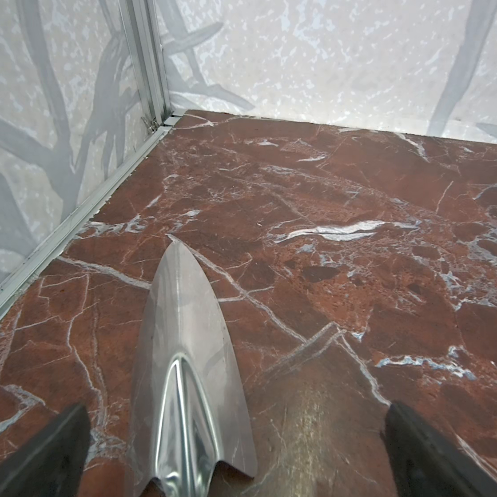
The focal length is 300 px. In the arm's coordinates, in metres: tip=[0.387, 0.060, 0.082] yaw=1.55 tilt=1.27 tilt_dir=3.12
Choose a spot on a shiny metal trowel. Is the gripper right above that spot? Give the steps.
Shiny metal trowel: at (189, 423)
Where the gripper would land: (237, 471)
Gap right in the image: about -0.021 m
Gap up in the image: about 0.016 m
Image right, in the arm's axes = (cos(yaw), sin(yaw)) = (cos(1.55), sin(1.55)) = (0.021, 1.000)
Image up, in the arm's axes = (-sin(yaw), cos(yaw)) = (-1.000, 0.021)
Move = gap right * image right + gap up * image up = -0.021 * (0.021, 1.000) + 0.016 * (-1.000, 0.021) = (-0.016, -0.021) m
Goal = tip + move = (0.387, 0.060) + (-0.016, -0.021) = (0.371, 0.039) m
Distance to move = sqrt((-0.016)^2 + (-0.021)^2) = 0.026 m
Lined up (within 0.02 m)? 0.026 >= 0.02, so no
